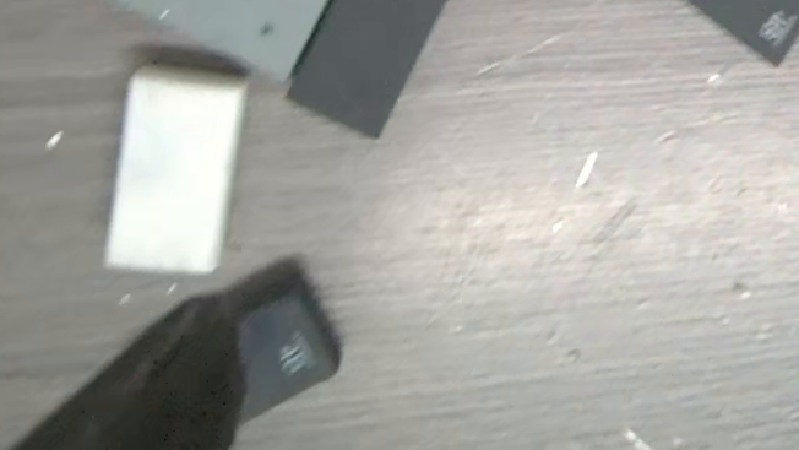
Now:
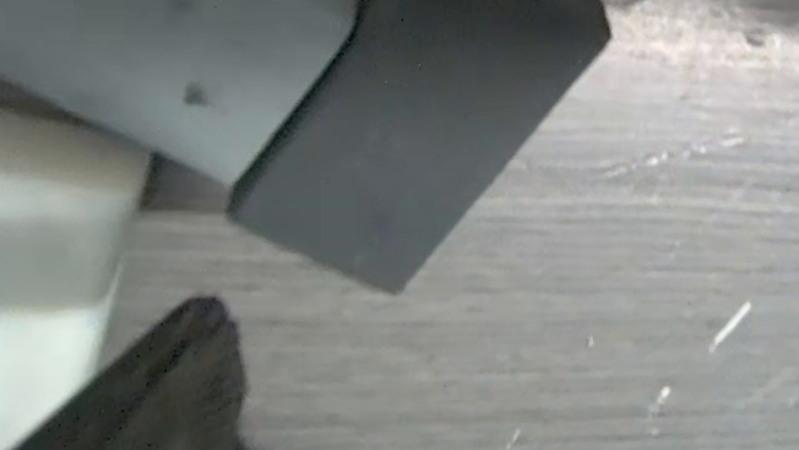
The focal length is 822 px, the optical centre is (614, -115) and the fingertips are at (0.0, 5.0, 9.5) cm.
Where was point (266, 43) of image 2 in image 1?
[295, 1]
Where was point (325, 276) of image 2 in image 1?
[338, 130]
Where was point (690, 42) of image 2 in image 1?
out of view
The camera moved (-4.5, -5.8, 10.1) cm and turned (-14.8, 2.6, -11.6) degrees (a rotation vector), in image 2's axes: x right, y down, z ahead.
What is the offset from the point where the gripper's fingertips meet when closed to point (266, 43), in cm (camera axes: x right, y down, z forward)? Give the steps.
Match in image 1: (295, 1)
Lens distortion: small
With the camera's turn undone = (295, 1) rotated by (14.8, -2.6, 11.6) degrees = (253, -283)
Shift in y = -283 - 43 = -326 px
Pixels from centre = -283 - (-115) = -168 px
Depth = (focal length * move down - pixels from centre * move ahead) / shift = (822 * (-5.8) - (-168) * 10.1) / (-326) = (-4767.6 - (-1696.8)) / (-326) = -3070.8 / (-326) = 9.4 cm
Right of the camera = (x - centre x) * depth / focal length = (266 - 614) * 9.4 / 822 = -4.0 cm
Down from the camera = (y - centre y) * depth / focal length = (43 - (-115)) * 9.4 / 822 = 1.8 cm
Offset = (right, down, depth) - fingertips = (-4.0, 1.8, 9.4) - (0.0, 5.0, 9.5) = (-4.0, -3.2, -0.1) cm
Is that point where the fingertips would close? no
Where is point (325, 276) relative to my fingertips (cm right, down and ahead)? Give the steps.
Match in image 1: (338, 130)
Lens distortion: small
With the camera's turn undone = (338, 130) rotated by (14.8, -2.6, 11.6) degrees = (284, -148)
Shift in y = -148 - 276 = -424 px
Pixels from centre = -148 - (-115) = -33 px
Depth = (focal length * move down - pixels from centre * move ahead) / shift = (822 * (-5.8) - (-33) * 10.1) / (-424) = (-4767.6 - (-333.3)) / (-424) = -4434.3 / (-424) = 10.5 cm
Right of the camera ≈ -3.7 cm
Down from the camera ≈ 4.7 cm
Offset = (right, down, depth) - fingertips = (-3.7, 4.7, 10.5) - (0.0, 5.0, 9.5) = (-3.7, -0.3, 1.0) cm
Is that point where the fingertips would close? maybe
